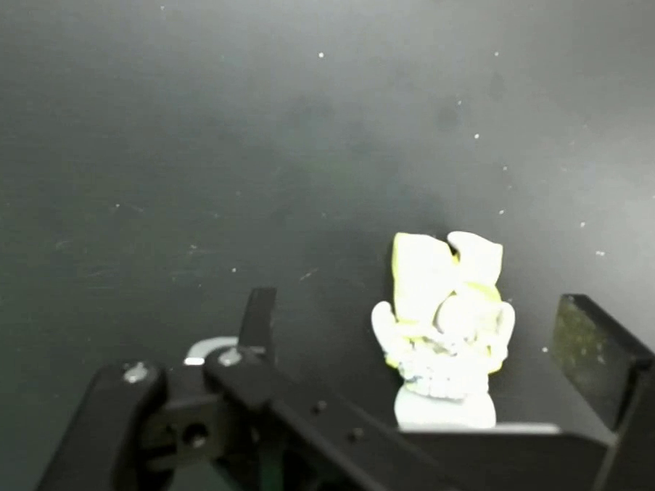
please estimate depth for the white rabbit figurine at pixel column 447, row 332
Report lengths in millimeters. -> 173 millimeters
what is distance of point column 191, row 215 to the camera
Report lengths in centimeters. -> 21.0 centimeters
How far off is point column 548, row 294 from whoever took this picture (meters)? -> 0.196 meters
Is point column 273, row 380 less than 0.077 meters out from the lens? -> No
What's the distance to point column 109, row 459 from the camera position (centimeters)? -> 8.4 centimeters
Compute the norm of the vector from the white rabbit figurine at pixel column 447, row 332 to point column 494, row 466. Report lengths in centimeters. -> 8.7 centimeters
